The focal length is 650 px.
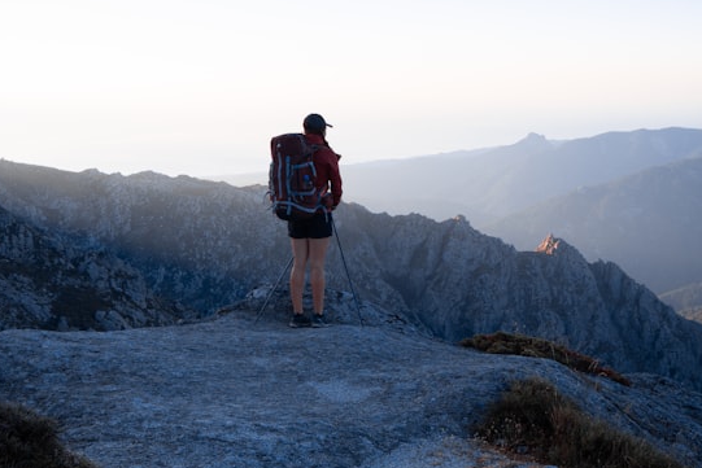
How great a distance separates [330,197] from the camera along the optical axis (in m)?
15.9

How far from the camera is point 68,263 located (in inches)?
3062

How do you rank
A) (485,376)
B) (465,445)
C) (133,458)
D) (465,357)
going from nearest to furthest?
(133,458) → (465,445) → (485,376) → (465,357)

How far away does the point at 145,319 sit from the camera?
79360 millimetres

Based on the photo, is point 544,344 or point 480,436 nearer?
point 480,436

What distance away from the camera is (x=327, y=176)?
15.9m

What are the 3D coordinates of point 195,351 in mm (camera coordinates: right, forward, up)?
(-3694, 15381, -2751)

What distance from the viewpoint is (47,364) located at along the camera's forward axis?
1312 cm

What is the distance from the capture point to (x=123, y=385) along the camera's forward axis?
1258cm

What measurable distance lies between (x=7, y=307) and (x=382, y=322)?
169 ft

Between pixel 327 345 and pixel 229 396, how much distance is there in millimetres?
4296

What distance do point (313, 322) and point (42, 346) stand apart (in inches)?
293

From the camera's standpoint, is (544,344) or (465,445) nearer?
(465,445)

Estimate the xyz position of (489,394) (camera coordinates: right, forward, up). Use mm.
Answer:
(2524, 12628, -2939)

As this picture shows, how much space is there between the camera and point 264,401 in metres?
12.4

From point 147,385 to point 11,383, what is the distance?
2566mm

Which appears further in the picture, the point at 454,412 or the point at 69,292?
the point at 69,292

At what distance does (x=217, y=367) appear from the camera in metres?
14.4

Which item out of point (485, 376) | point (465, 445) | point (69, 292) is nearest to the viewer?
point (465, 445)

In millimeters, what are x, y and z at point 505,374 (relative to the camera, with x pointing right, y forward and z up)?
(3017, 13529, -2741)

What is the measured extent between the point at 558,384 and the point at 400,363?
359 cm

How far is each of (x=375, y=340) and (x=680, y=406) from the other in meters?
10.7

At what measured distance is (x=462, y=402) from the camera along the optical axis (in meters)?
12.4
